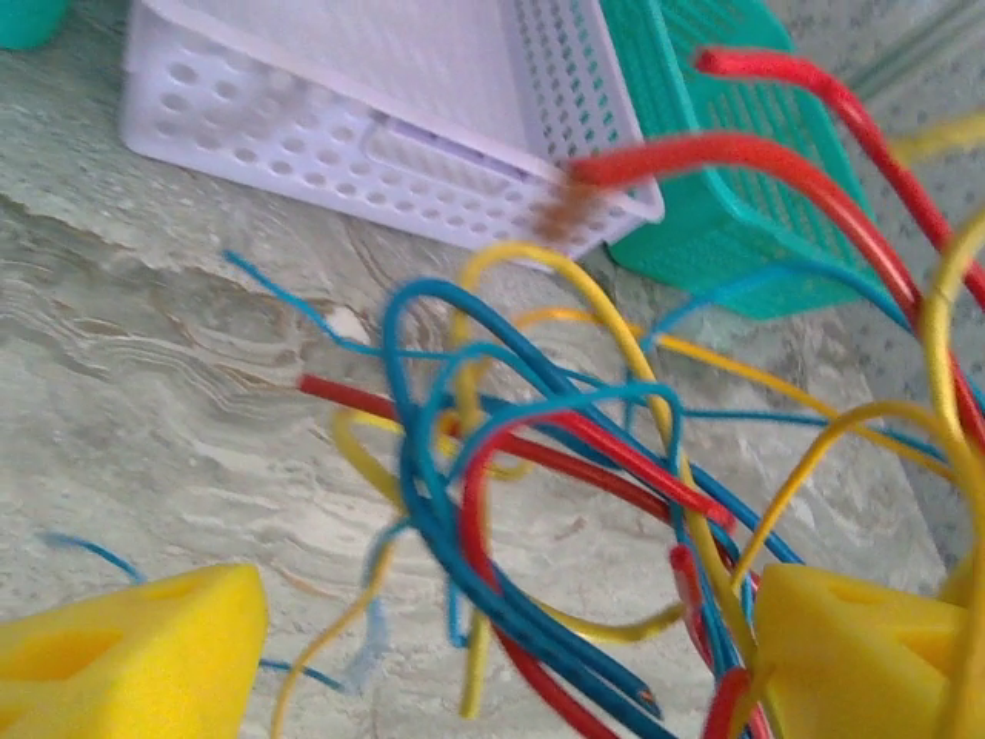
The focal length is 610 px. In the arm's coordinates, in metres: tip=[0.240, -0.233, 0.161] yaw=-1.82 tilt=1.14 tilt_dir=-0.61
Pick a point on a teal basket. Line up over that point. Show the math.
Teal basket: at (733, 222)
Going straight down, the gripper lands at: (233, 674)
Error right in the picture ≈ 0.191 m
Error up in the picture ≈ 0.234 m
Picture right, in the arm's axes = (cos(yaw), sin(yaw)) = (cos(-1.82), sin(-1.82)) = (-0.247, -0.969)
Picture up, in the arm's axes = (-sin(yaw), cos(yaw)) = (0.969, -0.247)
Move = error right × picture right + error up × picture up = 0.191 × (-0.247, -0.969) + 0.234 × (0.969, -0.247) = (0.180, -0.243) m
Goal = tip + move = (0.240, -0.233) + (0.180, -0.243) = (0.420, -0.476) m
Distance to move = √(0.180² + (-0.243)²) = 0.302 m
Lined up before moving (within 0.02 m)? 0.302 ≥ 0.02, so no
